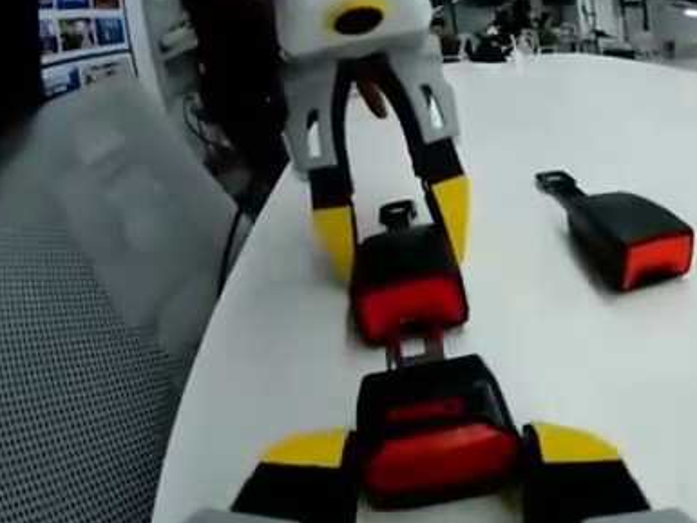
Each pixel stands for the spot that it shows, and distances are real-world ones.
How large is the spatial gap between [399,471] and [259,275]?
0.615 feet

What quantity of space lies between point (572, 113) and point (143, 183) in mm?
528

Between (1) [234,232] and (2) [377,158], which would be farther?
(2) [377,158]

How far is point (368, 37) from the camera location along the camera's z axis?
0.527 feet

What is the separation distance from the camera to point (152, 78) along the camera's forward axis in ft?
6.28

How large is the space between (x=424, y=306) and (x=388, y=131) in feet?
1.38

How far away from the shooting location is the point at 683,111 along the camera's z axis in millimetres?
386

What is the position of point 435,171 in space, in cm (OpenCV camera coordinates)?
(4.6, -4.9, 19.8)

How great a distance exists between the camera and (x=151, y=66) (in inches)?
74.59

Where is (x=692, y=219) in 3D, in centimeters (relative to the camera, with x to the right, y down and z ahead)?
(22.9, -3.0, 18.0)

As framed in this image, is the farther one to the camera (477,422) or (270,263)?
(270,263)

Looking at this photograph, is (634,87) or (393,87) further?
(634,87)

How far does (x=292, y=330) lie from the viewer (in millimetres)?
203

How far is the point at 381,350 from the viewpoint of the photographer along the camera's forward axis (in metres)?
0.17

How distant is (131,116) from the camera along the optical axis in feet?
0.84

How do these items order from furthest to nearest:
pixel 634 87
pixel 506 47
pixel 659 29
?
pixel 659 29 → pixel 506 47 → pixel 634 87

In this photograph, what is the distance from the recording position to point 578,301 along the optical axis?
15.9 centimetres

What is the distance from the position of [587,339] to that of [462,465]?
87 mm

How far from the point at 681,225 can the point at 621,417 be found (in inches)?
4.14

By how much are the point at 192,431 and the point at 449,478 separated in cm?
12.2

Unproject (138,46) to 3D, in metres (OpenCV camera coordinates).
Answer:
(-1.350, -1.260, 1.797)

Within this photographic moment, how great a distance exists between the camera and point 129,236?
22.1 cm

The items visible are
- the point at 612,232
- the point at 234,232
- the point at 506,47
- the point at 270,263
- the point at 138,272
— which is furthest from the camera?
the point at 506,47
